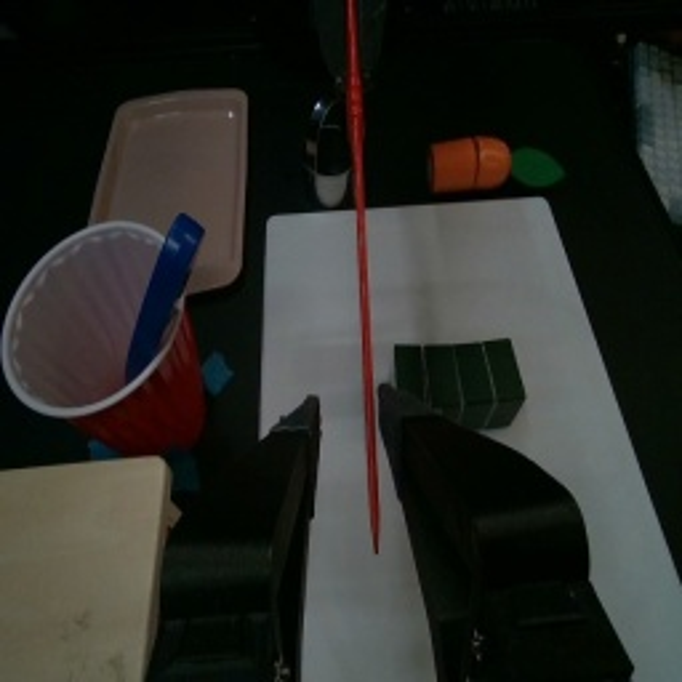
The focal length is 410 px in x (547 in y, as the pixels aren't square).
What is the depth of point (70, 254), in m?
0.256
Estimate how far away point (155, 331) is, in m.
0.215
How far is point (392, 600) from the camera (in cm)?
27.7
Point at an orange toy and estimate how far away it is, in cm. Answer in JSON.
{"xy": [472, 163], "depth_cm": 40.6}
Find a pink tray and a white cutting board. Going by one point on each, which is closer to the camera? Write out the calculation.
Pink tray: at (174, 158), depth ≈ 45.4 cm
White cutting board: at (427, 281), depth ≈ 38.4 cm
Compare the depths: 38.4 < 45.4
Closer: white cutting board
